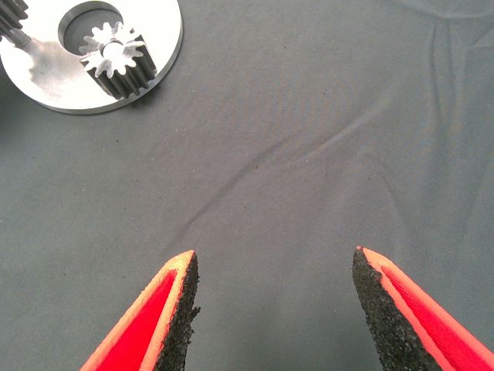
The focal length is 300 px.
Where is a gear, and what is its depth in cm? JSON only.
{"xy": [117, 59], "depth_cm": 18.0}
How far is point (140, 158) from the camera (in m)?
0.20
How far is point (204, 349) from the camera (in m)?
0.17
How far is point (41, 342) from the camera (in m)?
0.17
